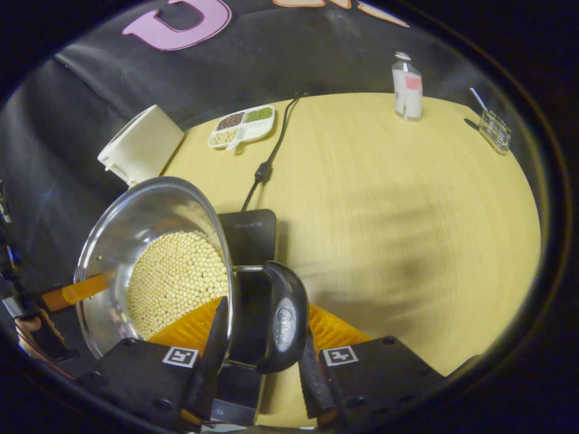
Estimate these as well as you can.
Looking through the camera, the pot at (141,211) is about 19.2cm away.
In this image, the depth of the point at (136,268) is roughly 19.8cm.
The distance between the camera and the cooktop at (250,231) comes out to 19.8cm.
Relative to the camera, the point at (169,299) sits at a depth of 16.6cm.
